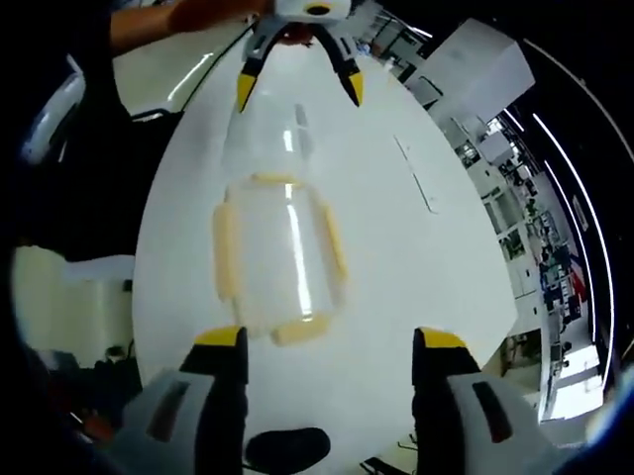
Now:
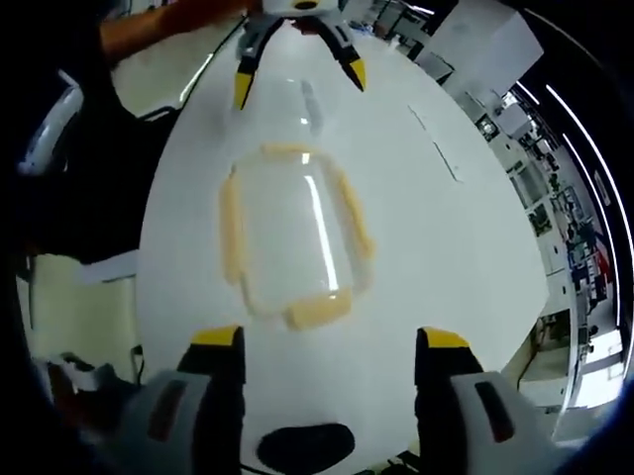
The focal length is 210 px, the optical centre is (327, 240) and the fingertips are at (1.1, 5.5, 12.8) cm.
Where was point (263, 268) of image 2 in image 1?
[251, 289]
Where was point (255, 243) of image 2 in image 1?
[245, 266]
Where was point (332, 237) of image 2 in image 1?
[313, 264]
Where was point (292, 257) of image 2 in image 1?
[277, 281]
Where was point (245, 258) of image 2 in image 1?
[236, 278]
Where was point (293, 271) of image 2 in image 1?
[278, 294]
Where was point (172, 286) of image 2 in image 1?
[167, 297]
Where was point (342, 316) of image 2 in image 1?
[319, 335]
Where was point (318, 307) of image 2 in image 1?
[298, 327]
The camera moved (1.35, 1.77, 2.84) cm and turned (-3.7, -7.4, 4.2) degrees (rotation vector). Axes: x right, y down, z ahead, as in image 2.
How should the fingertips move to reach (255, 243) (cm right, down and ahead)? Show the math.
In image 1: (245, 266)
Lens distortion: too large to triangulate
Estimated depth ~ 21.2 cm
Right of the camera ~ -7.7 cm
Down from the camera ~ 0.4 cm
Offset = (right, down, depth) - fingertips = (-7.7, 0.4, 21.2) - (1.1, 5.5, 12.8) = (-8.8, -5.1, 8.4) cm
Between the fingers? no
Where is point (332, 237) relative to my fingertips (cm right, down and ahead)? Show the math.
In image 1: (313, 264)
Lens distortion: too large to triangulate
Estimated depth ~ 24.5 cm
Right of the camera = (x - centre x) * depth / focal length = (332 - 327) * 24.5 / 210 = 0.6 cm
Down from the camera = (y - centre y) * depth / focal length = (237 - 240) * 24.5 / 210 = -0.3 cm
Offset = (right, down, depth) - fingertips = (0.6, -0.3, 24.5) - (1.1, 5.5, 12.8) = (-0.5, -5.8, 11.7) cm
Between the fingers? no
